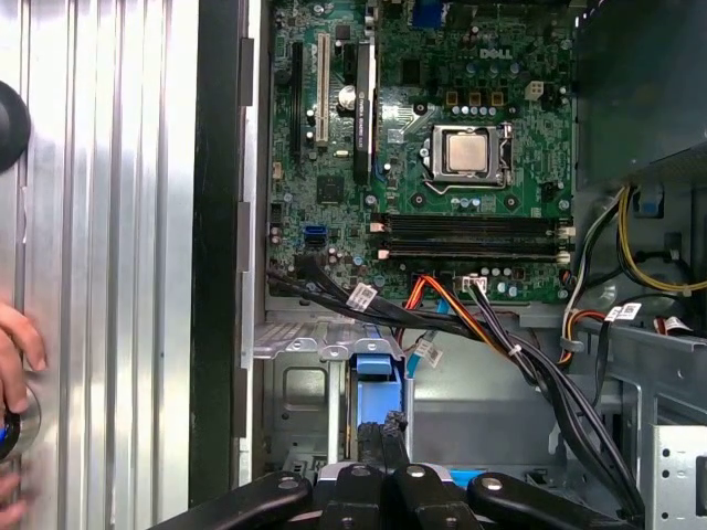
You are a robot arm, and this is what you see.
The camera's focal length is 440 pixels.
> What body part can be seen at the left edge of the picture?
A person's hand
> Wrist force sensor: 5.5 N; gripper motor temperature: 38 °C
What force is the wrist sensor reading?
5.5 N
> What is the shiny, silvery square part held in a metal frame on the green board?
A processor
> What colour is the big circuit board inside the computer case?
Green
> If I'm looking through this camera, how far away is the motherboard at 420,144?
about 35.3 cm
> How much distance separates the camera from point 130,258?
about 36.8 cm
> How far does the camera sit from point 150,508?
about 36.6 cm
> Which of the table slats at 111,221 and point 367,167 is at the front, depth-wise?
point 367,167
